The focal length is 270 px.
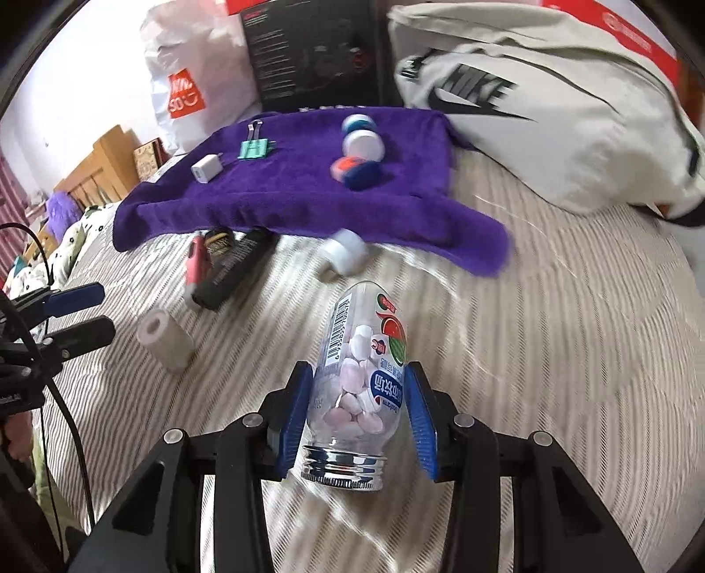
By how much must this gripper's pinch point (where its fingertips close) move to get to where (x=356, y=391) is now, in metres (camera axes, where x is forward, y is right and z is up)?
(-0.040, -0.002, 0.005)

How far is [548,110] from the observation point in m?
0.14

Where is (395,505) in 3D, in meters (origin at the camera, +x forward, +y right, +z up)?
(0.095, 0.017, -0.092)

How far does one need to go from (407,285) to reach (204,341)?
0.446 feet

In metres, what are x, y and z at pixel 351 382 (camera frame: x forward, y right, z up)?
(0.090, -0.002, -0.028)

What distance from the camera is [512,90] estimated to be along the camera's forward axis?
0.16 m

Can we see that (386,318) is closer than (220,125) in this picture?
Yes

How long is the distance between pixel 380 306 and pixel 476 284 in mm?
83

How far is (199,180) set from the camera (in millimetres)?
279

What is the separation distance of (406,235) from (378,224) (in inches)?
0.75

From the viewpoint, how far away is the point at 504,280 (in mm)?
157

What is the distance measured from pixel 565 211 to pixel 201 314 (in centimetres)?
32.7

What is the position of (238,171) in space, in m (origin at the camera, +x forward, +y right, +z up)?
(0.278, -0.145, 0.154)

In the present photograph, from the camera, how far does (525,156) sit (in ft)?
0.63

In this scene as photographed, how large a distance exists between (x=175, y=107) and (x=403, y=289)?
18.82 inches

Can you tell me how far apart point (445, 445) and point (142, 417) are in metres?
0.18

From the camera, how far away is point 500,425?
0.11 m

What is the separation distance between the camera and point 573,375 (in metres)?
0.12

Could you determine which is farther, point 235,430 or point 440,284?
point 440,284

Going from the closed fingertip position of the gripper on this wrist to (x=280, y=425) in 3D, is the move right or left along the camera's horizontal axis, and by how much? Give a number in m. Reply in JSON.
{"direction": "left", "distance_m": 0.025}

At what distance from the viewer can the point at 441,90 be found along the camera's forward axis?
0.751 ft

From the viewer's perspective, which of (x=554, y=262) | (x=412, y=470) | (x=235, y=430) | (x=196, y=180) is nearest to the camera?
(x=235, y=430)

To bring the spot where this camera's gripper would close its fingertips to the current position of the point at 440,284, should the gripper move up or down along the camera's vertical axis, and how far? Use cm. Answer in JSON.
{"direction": "up", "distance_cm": 4.6}

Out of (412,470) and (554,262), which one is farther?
(554,262)

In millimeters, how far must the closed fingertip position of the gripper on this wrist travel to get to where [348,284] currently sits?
61

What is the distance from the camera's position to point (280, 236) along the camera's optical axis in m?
0.20

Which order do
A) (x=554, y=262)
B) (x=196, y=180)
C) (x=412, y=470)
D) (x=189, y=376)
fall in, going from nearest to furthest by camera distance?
1. (x=412, y=470)
2. (x=189, y=376)
3. (x=554, y=262)
4. (x=196, y=180)
